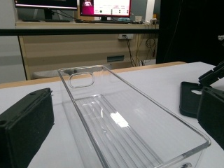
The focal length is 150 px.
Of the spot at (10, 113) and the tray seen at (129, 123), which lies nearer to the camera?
spot at (10, 113)

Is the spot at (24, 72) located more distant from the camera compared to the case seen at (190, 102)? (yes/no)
yes

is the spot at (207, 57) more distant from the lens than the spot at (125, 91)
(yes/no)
yes

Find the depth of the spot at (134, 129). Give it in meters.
0.253

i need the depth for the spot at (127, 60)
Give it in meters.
1.797

